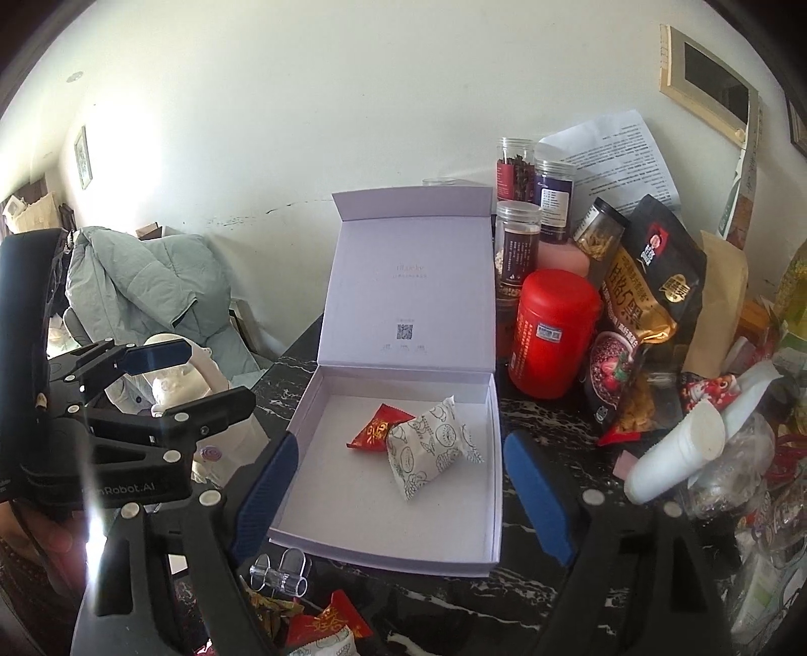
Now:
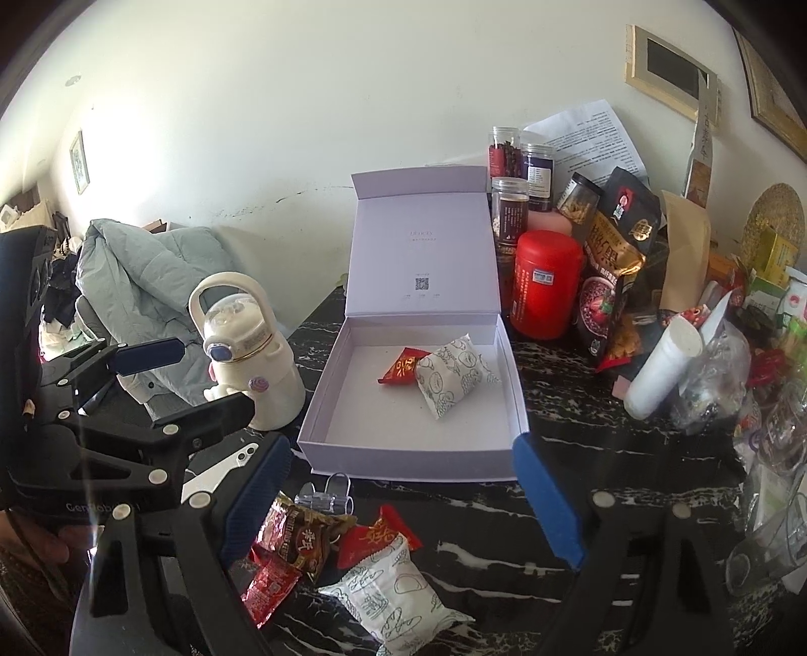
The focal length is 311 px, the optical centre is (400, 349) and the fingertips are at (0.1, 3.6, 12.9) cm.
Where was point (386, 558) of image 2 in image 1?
[330, 648]
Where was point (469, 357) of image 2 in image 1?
[448, 434]
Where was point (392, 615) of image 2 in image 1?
out of view
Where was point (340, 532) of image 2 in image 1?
[287, 616]
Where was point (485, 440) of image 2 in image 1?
[457, 531]
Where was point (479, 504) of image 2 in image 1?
[439, 599]
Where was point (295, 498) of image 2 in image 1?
[251, 568]
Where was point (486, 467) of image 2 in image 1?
[453, 561]
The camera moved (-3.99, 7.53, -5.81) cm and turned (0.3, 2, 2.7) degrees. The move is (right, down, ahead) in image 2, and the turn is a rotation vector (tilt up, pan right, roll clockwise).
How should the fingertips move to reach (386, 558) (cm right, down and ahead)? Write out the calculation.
Same point in image 1: (330, 648)
Lens distortion: too large to triangulate
Estimated depth ≈ 21.1 cm
Right of the camera ≈ -1.2 cm
Down from the camera ≈ 17.0 cm
Offset = (right, down, depth) - fingertips = (-1.2, 17.0, 21.1) - (0.1, 3.6, 12.9) = (-1.3, 13.4, 8.2) cm
Would closing now pinch that exact spot? no
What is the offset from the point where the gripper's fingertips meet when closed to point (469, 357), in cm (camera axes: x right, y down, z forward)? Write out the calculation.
Same point in image 1: (448, 434)
Lens distortion: small
Without the rotation = (448, 434) rotated by (-0.3, -2, -2.7) degrees = (441, 433)
Disparity in y = 433 - 357 = 76 px
Pixels from centre = 433 - 349 = 84 px
Depth = (focal length * move down - pixels from centre * move ahead) / disparity = (311 * 7.53 - 84 * (-5.81)) / 76 = (2341.83 - (-488.04)) / 76 = 2829.87 / 76 = 37.2 cm
Right of the camera ≈ 8.4 cm
Down from the camera ≈ 1.0 cm
Offset = (right, down, depth) - fingertips = (8.4, 1.0, 37.2) - (0.1, 3.6, 12.9) = (8.3, -2.6, 24.3) cm
Would closing now pinch that exact spot? no
